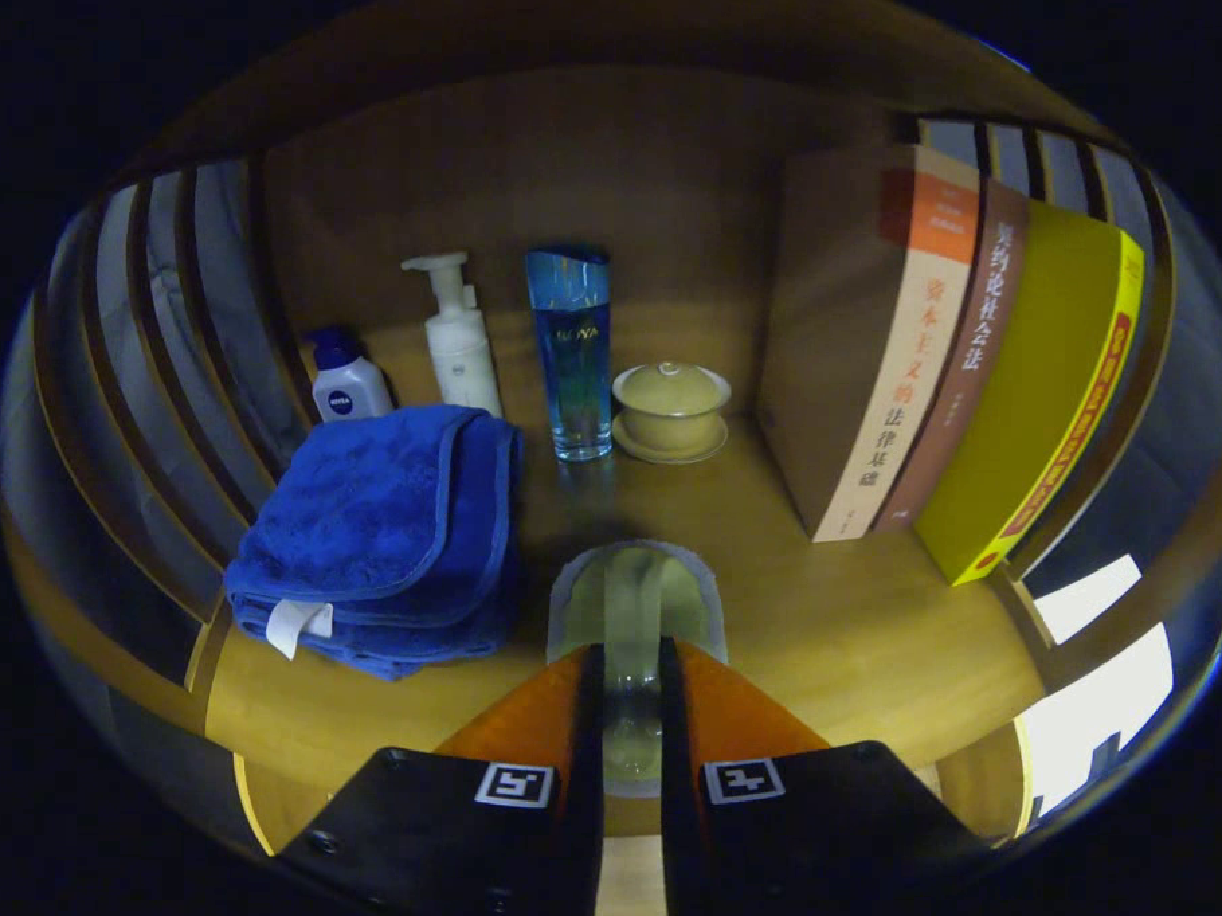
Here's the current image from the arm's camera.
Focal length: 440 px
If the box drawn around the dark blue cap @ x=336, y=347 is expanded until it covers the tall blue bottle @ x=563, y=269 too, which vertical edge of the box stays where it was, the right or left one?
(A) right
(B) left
B
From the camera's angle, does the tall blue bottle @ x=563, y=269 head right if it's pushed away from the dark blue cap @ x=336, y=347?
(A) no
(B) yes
B
